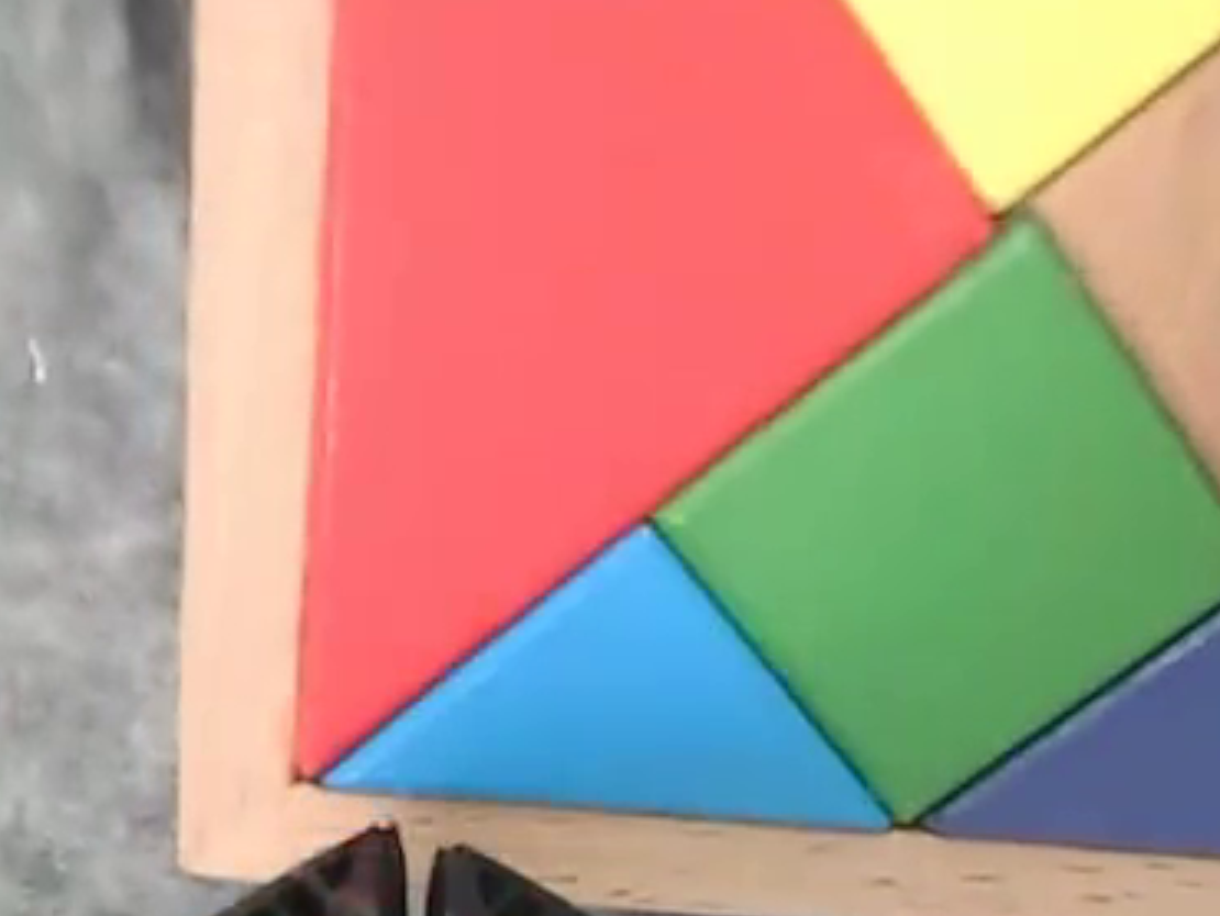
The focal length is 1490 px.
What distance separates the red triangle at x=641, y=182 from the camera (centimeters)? 13 cm
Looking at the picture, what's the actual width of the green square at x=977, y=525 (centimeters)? 4 cm
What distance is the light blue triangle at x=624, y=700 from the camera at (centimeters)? 14 cm
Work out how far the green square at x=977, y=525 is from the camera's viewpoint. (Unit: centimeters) 13 cm
